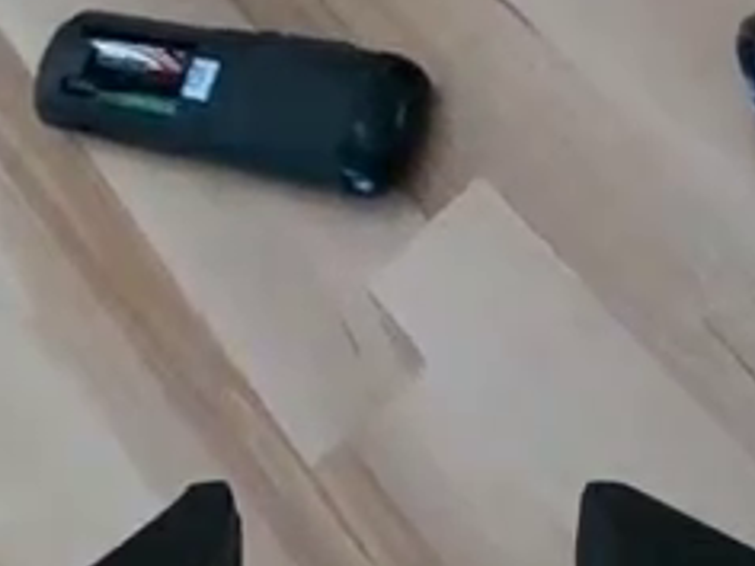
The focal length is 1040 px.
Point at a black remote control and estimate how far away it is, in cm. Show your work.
Location: (299, 110)
Opposite edges: (219, 162), (247, 34)
Size in pixels = sqrt((247 - 219)**2 + (162 - 34)**2) = 131 px
Physical size ~ 3.8 cm
Distance from the camera = focal length * physical size / size in pixels = 1040 * 3.8 / 131 = 30.2 cm
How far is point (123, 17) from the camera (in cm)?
33.3
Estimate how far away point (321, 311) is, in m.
0.296
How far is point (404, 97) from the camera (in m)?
0.283
